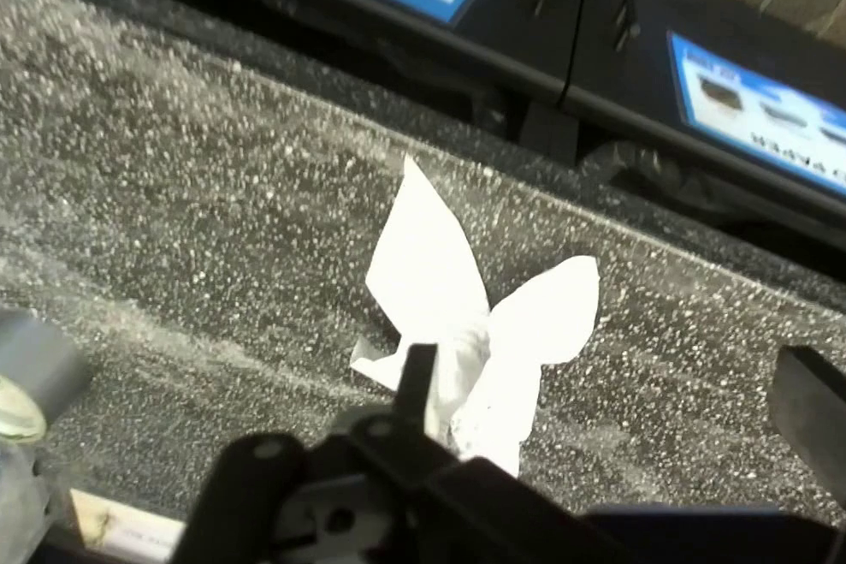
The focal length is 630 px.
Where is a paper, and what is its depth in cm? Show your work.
Location: (497, 342)
Opposite edges: (368, 271), (544, 364)
Size in pixels = √((544 − 368)² + (364 − 271)²) = 199 px
Physical size ≈ 10.6 cm
Distance from the camera = focal length × physical size ÷ size in pixels = 630 × 10.6 ÷ 199 = 33.6 cm
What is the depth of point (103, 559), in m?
0.666
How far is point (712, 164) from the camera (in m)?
0.472
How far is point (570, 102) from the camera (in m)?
0.460
